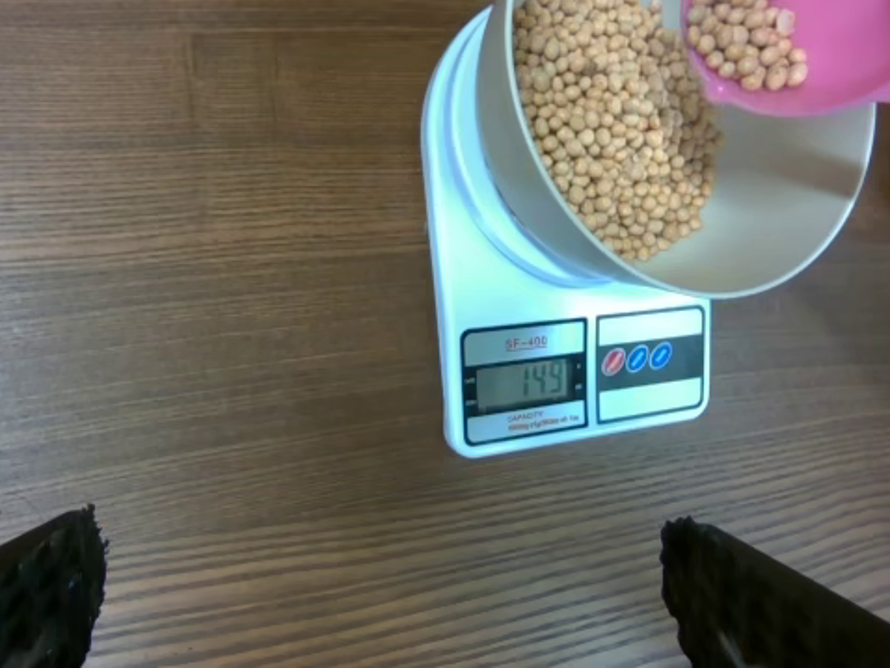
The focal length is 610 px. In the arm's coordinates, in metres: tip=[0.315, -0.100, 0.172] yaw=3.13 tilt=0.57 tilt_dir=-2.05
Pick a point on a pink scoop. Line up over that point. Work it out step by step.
Pink scoop: at (883, 43)
Where the gripper would land: (283, 426)
Error right in the picture ≈ 0.162 m
Error up in the picture ≈ 0.125 m
Picture right, in the arm's axes = (cos(yaw), sin(yaw)) = (cos(3.13), sin(3.13)) = (-1.000, 0.012)
Picture up, in the arm's axes = (-sin(yaw), cos(yaw)) = (-0.012, -1.000)
Move = error right × picture right + error up × picture up = 0.162 × (-1.000, 0.012) + 0.125 × (-0.012, -1.000) = (-0.164, -0.123) m
Goal = tip + move = (0.315, -0.100) + (-0.164, -0.123) = (0.151, -0.223) m
Distance to move = √((-0.164)² + (-0.123)²) = 0.205 m
Lined up before moving (within 0.02 m)? 0.205 ≥ 0.02, so no
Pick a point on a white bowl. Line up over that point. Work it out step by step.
White bowl: at (792, 164)
Where the gripper would land: (283, 426)
Error right in the picture ≈ 0.212 m
Error up in the picture ≈ 0.116 m
Picture right, in the arm's axes = (cos(yaw), sin(yaw)) = (cos(3.13), sin(3.13)) = (-1.000, 0.012)
Picture up, in the arm's axes = (-sin(yaw), cos(yaw)) = (-0.012, -1.000)
Move = error right × picture right + error up × picture up = 0.212 × (-1.000, 0.012) + 0.116 × (-0.012, -1.000) = (-0.213, -0.113) m
Goal = tip + move = (0.315, -0.100) + (-0.213, -0.113) = (0.102, -0.213) m
Distance to move = √((-0.213)² + (-0.113)²) = 0.241 m
Lined up before moving (within 0.02 m)? 0.241 ≥ 0.02, so no
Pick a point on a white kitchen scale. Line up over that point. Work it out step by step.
White kitchen scale: at (572, 348)
Where the gripper would land: (283, 426)
Error right in the picture ≈ 0.137 m
Error up in the picture ≈ 0.037 m
Picture right, in the arm's axes = (cos(yaw), sin(yaw)) = (cos(3.13), sin(3.13)) = (-1.000, 0.012)
Picture up, in the arm's axes = (-sin(yaw), cos(yaw)) = (-0.012, -1.000)
Move = error right × picture right + error up × picture up = 0.137 × (-1.000, 0.012) + 0.037 × (-0.012, -1.000) = (-0.137, -0.035) m
Goal = tip + move = (0.315, -0.100) + (-0.137, -0.035) = (0.178, -0.135) m
Distance to move = √((-0.137)² + (-0.035)²) = 0.141 m
Lined up before moving (within 0.02 m)? 0.141 ≥ 0.02, so no
